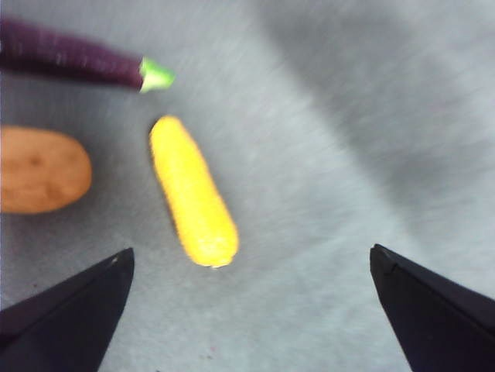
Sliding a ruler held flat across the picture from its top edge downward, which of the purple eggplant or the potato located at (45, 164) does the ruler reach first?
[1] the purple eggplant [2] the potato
[1]
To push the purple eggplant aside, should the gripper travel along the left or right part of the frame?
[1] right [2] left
[2]
